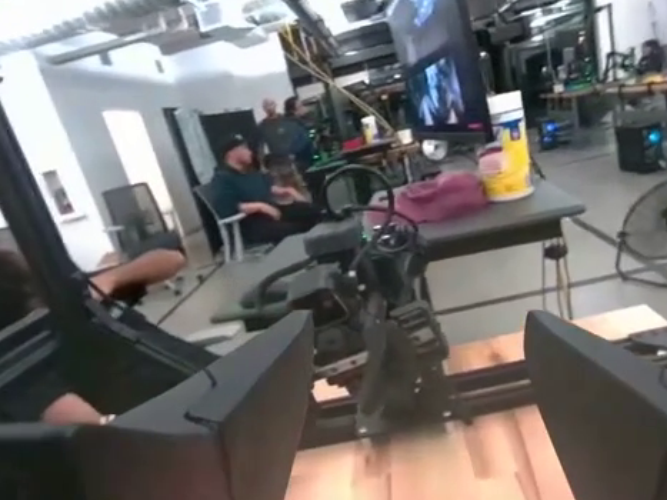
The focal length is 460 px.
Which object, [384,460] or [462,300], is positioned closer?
[384,460]

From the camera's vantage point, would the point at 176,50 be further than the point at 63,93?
Yes

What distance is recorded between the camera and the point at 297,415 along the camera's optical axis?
3.61 inches

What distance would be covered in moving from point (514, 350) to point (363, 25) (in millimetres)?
4846

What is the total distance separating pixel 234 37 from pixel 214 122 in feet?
3.034

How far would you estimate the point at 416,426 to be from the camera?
577 millimetres

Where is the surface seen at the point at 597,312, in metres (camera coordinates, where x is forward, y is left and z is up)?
(2.214, -1.342, -0.316)

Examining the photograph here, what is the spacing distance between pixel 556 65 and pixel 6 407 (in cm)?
542.1

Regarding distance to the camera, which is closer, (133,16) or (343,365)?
(343,365)

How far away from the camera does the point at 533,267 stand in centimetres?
294.2

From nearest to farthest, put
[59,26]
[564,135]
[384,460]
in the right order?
[384,460] → [59,26] → [564,135]

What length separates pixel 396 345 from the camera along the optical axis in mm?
391

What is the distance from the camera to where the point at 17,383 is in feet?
2.397

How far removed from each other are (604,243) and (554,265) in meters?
2.172

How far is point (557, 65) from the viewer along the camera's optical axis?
186.25 inches

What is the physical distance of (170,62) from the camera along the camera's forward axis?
525.8 centimetres

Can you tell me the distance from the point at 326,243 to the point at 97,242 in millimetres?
4867

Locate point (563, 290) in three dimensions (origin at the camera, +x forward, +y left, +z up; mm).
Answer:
(1123, -587, -104)

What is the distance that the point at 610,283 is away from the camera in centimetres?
242.9

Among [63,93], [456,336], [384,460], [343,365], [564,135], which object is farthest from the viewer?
[564,135]

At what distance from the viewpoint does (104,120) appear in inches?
193.55

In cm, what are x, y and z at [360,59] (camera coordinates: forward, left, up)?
(489.2, -30.0, 202.2)

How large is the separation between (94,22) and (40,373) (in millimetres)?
4364
